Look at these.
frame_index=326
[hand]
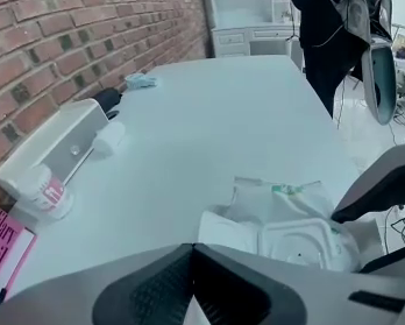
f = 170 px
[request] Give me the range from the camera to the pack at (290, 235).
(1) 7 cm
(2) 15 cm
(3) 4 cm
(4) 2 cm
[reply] (2)
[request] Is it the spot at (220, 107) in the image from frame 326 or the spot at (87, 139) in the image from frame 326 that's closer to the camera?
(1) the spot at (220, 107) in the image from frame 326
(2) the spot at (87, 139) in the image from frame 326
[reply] (2)
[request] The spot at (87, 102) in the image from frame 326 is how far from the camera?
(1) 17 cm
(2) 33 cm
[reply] (2)
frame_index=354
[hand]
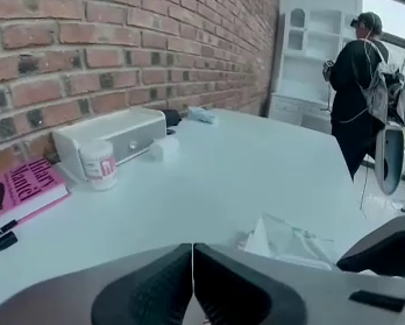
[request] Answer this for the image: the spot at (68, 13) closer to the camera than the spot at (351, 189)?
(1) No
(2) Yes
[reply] (2)
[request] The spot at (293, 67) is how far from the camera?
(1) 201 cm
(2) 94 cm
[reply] (1)
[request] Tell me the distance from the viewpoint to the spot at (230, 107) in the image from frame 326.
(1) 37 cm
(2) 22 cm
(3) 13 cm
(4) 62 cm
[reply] (1)
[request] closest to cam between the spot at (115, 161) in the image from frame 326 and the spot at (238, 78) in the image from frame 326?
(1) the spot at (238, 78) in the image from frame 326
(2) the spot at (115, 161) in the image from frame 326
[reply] (2)
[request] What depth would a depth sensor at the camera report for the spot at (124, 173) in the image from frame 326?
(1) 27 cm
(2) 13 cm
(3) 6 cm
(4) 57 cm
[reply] (1)
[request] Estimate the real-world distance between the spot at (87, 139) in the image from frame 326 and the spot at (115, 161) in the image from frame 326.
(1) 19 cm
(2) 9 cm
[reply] (2)
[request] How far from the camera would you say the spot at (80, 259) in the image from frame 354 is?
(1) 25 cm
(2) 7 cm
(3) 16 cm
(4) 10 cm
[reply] (3)
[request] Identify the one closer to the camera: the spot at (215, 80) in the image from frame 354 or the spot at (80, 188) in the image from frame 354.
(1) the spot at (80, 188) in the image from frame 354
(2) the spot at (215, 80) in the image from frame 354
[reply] (1)
